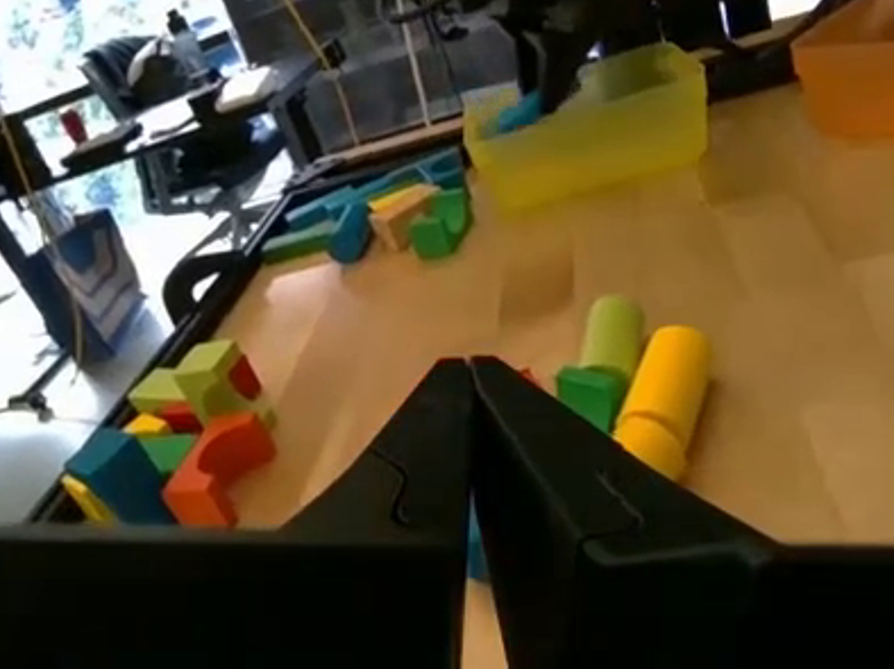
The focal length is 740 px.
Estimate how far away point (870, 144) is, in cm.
48.4
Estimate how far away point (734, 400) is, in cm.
32.9
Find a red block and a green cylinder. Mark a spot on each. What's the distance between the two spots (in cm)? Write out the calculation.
Red block: at (232, 450), depth ≈ 40.5 cm
Green cylinder: at (616, 316), depth ≈ 37.2 cm
Offset across the image ≈ 21.4 cm
Depth offset = 40.5 - 37.2 = 3.3 cm
Straight-line distance = sqrt(offset across the image^2 + depth offset^2) = sqrt(21.4^2 + 3.3^2) = 21.7 cm
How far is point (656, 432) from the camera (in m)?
0.293
